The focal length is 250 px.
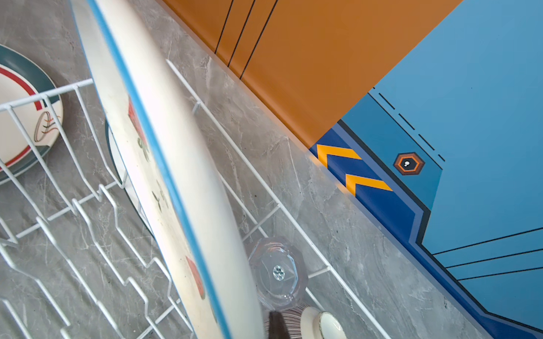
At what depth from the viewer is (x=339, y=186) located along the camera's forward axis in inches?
20.40

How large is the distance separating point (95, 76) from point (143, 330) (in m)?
0.241

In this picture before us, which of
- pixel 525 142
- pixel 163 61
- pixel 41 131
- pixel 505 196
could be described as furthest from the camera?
pixel 505 196

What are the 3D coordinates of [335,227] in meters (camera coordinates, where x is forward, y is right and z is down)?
(0.451, 0.114, 0.099)

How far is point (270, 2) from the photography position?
0.425m

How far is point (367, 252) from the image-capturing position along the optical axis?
1.513 ft

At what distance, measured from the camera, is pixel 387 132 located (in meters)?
0.441

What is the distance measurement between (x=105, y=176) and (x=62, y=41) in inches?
8.49

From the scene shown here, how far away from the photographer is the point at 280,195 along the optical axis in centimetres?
42.3

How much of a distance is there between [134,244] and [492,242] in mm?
572

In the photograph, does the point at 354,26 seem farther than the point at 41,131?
Yes

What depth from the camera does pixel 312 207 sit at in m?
0.446

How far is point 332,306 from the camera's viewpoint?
375mm

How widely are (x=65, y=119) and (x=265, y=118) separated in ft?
1.027

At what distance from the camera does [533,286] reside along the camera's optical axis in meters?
0.452

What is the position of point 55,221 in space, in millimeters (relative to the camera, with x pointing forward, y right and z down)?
(257, -237, 54)

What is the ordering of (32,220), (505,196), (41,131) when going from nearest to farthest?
(32,220)
(41,131)
(505,196)

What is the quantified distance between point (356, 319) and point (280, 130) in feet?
1.089

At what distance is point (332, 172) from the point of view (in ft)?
1.781

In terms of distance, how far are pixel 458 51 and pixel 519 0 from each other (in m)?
0.062

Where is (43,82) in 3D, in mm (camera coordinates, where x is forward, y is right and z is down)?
(290, -275, -98)

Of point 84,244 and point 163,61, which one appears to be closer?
point 163,61

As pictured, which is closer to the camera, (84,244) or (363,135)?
(84,244)
